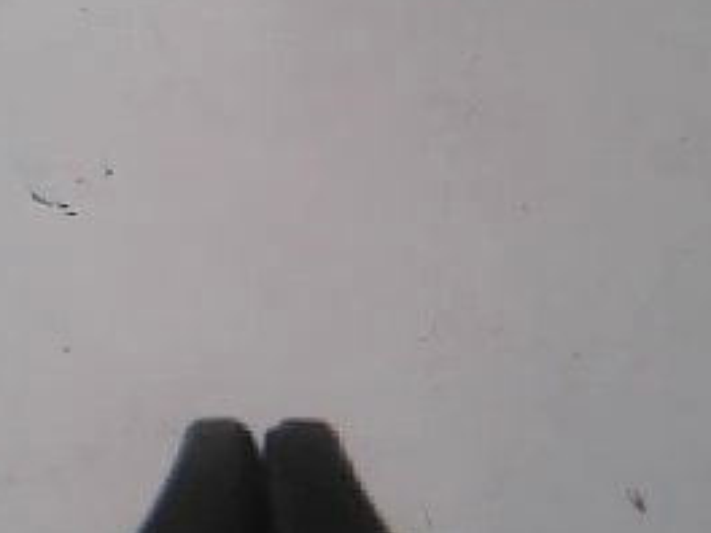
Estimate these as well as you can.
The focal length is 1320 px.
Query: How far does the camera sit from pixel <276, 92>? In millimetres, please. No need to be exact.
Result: 349 millimeters.
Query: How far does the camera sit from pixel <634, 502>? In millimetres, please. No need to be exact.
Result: 266 millimeters.
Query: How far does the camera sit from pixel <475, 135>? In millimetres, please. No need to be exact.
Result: 339 millimeters.
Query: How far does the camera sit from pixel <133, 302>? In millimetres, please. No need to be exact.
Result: 297 millimeters.
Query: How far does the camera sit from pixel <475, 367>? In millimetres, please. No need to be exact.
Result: 288 millimeters.
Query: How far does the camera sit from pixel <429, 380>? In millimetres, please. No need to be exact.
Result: 285 millimeters.
